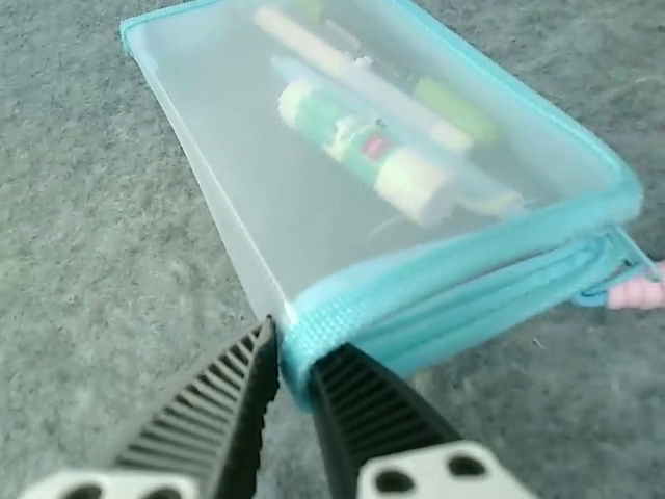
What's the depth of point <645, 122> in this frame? 18.4 centimeters.
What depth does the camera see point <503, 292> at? 13.8 centimeters.
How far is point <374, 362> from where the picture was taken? 10.4 centimeters.
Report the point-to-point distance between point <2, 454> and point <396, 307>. 17.4 centimeters.
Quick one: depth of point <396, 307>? 11.5 centimeters.
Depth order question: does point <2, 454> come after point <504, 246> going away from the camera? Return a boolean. True
